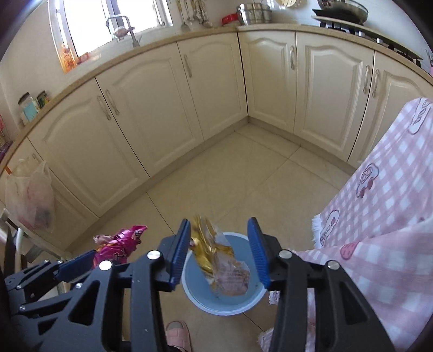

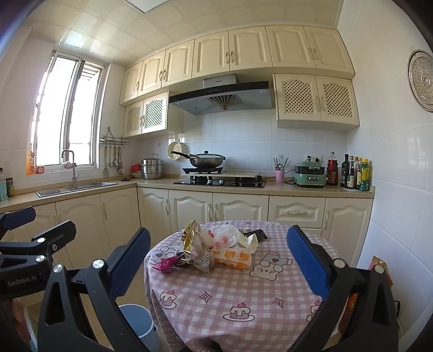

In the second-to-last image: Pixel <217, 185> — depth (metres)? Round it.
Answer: around 0.95 meters
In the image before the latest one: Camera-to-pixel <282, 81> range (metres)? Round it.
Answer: around 0.81 meters
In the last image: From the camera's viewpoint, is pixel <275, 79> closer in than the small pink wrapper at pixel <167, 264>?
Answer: no
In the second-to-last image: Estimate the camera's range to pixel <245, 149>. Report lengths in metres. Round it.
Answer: around 1.11 meters
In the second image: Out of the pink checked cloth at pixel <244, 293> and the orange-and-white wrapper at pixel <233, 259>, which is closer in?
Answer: the pink checked cloth
